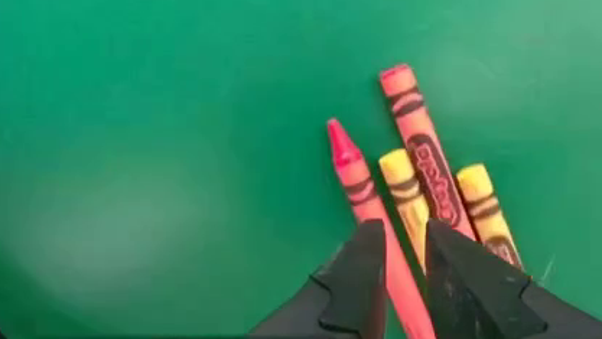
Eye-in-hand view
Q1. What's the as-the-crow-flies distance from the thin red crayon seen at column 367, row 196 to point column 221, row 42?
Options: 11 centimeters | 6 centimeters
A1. 6 centimeters

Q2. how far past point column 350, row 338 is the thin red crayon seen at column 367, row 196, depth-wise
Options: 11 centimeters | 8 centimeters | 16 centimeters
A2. 8 centimeters

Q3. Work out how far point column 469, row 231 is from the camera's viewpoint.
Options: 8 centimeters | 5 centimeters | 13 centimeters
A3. 13 centimeters

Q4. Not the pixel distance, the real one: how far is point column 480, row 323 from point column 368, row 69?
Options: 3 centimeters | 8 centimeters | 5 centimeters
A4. 8 centimeters

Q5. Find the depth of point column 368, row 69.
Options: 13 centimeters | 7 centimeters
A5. 13 centimeters

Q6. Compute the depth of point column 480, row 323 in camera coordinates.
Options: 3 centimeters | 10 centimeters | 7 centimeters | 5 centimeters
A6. 7 centimeters

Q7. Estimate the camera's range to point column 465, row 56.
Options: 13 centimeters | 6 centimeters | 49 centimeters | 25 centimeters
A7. 13 centimeters

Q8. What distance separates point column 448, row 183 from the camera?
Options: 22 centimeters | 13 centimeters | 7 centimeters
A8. 13 centimeters

